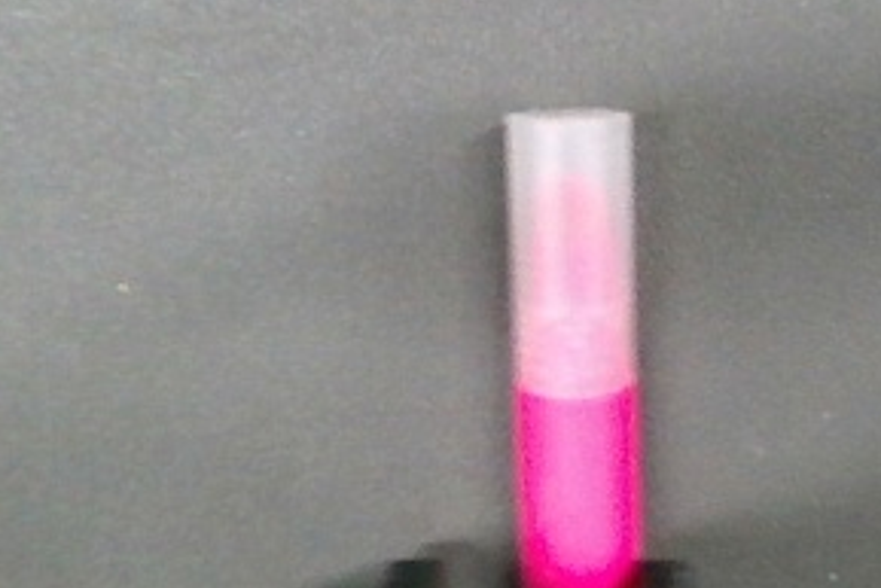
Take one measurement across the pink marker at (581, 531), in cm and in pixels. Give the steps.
Physical span ≈ 1.6 cm
Opposite edges: (521, 533), (639, 530)
Apparent span = √((639 - 521)² + (533 - 530)²) = 118 px
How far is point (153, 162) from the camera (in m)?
0.152
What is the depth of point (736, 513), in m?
0.167
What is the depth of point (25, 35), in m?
0.148
